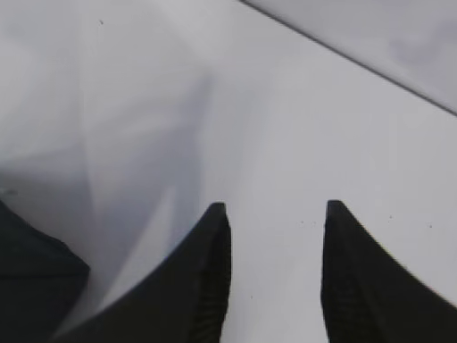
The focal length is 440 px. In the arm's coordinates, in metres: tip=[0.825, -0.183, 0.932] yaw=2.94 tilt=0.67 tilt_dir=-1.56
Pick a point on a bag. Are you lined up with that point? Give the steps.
Bag: at (29, 286)
Going straight down, the gripper lands at: (309, 237)
Offset right in the picture ≈ -0.147 m
Offset up in the picture ≈ -0.024 m
Picture right, in the arm's axes = (cos(yaw), sin(yaw)) = (cos(2.94), sin(2.94)) = (-0.980, 0.200)
Picture up, in the arm's axes = (-sin(yaw), cos(yaw)) = (-0.200, -0.980)
Move = offset right · picture right + offset up · picture up = -0.147 · (-0.980, 0.200) + (-0.024) · (-0.200, -0.980) = (0.149, -0.006) m
Target = tip + move = (0.825, -0.183) + (0.149, -0.006) = (0.974, -0.189) m
Length of the move = √(0.149² + (-0.006)²) = 0.149 m
Lined up (within 0.02 m)? 0.149 ≥ 0.02, so no
